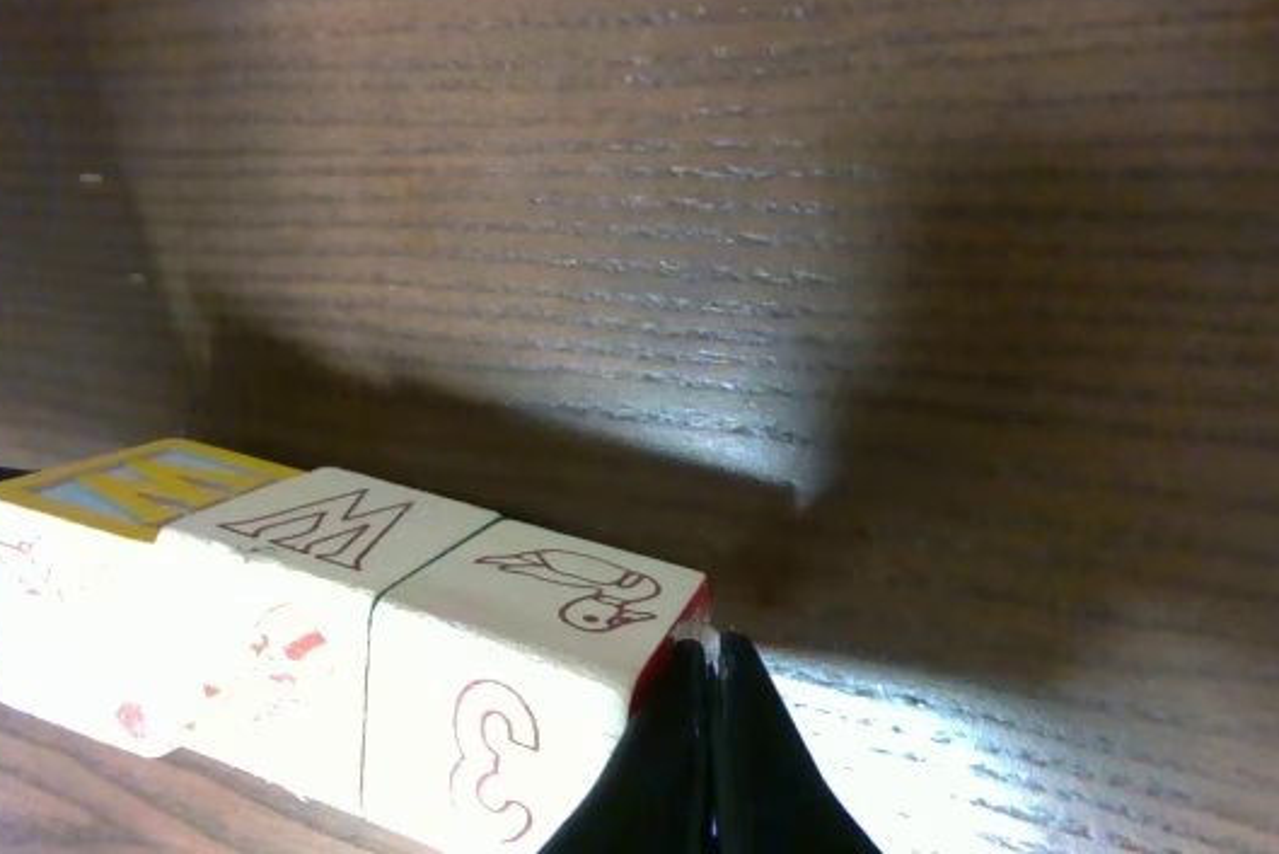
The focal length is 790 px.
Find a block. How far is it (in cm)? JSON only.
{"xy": [288, 560], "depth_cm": 9.0}
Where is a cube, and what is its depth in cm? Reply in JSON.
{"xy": [73, 518], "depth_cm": 9.5}
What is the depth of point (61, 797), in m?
0.16
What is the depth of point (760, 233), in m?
0.10
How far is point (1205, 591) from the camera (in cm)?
8.5
